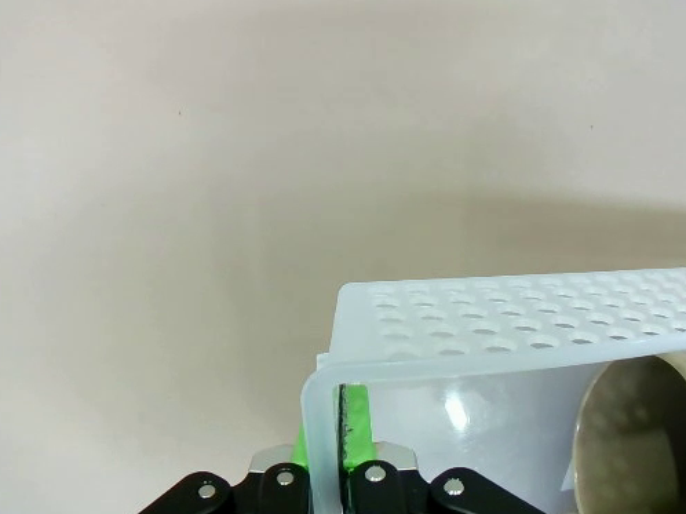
The camera is separated from the basket at (542, 313) by 13 centimeters.
Comparing pixel (236, 394) with pixel (569, 323), the nearer to the camera is pixel (569, 323).
The 3D distance between pixel (335, 364) and pixel (183, 215) comes to 16 centimeters.
